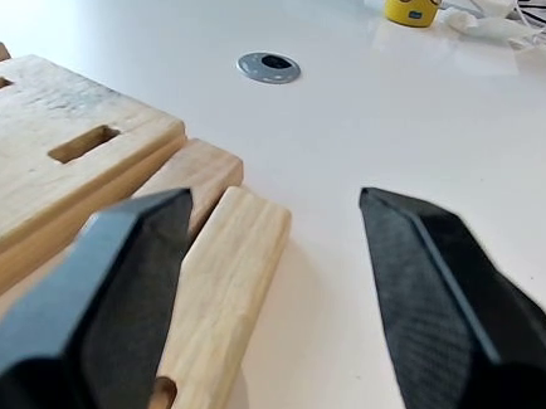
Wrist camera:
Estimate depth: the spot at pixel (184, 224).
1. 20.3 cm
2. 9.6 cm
2
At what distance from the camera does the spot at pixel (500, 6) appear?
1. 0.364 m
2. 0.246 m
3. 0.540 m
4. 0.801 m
3
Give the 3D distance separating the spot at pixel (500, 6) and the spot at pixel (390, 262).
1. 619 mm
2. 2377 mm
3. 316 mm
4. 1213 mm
1
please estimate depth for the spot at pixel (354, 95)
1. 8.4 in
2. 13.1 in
2
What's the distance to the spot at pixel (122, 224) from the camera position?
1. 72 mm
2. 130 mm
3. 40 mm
1
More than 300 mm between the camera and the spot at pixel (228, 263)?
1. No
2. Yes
1
